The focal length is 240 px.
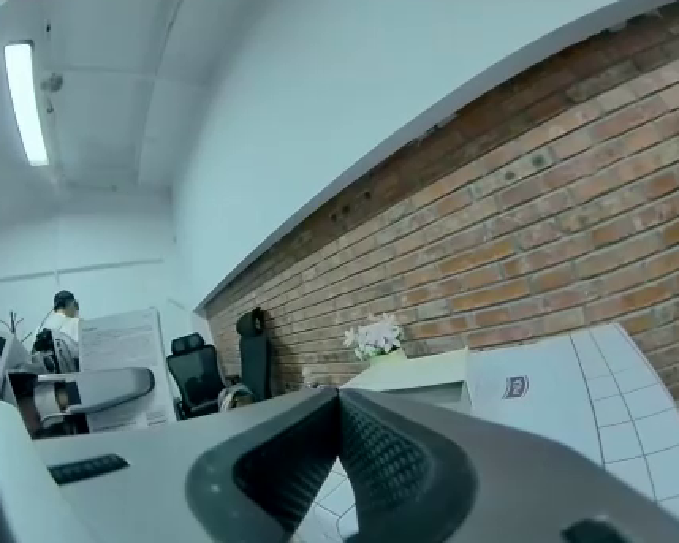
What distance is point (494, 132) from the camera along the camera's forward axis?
1.813 ft

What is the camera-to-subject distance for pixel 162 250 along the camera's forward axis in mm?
2643

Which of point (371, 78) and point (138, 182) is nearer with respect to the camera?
point (371, 78)

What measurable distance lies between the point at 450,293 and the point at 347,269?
43.2cm

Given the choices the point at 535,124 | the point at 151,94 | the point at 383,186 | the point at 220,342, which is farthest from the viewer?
the point at 220,342

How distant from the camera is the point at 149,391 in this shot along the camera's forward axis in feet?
0.615

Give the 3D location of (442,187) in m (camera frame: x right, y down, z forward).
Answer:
(0.318, -0.260, 0.687)

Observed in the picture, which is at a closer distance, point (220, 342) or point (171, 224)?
point (220, 342)

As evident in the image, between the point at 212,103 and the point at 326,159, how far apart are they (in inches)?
61.40

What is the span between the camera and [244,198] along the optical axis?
127.9cm

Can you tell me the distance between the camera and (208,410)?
1.357 m

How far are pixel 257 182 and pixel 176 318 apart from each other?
2.357 m

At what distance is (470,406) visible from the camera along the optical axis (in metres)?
0.388

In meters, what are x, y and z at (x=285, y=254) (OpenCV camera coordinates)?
(-0.296, -0.096, 1.291)

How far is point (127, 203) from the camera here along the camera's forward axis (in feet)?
8.032

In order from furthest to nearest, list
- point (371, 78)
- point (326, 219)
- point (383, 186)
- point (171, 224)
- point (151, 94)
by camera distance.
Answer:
point (171, 224), point (151, 94), point (326, 219), point (383, 186), point (371, 78)

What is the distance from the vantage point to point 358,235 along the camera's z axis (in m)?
0.937

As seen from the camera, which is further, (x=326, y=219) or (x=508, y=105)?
(x=326, y=219)

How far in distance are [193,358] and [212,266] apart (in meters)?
1.183

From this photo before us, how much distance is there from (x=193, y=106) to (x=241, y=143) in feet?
4.420

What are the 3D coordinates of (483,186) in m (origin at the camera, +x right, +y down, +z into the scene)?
(0.410, -0.244, 0.604)

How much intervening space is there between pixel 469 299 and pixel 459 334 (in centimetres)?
11.8

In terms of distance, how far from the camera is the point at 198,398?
1993mm
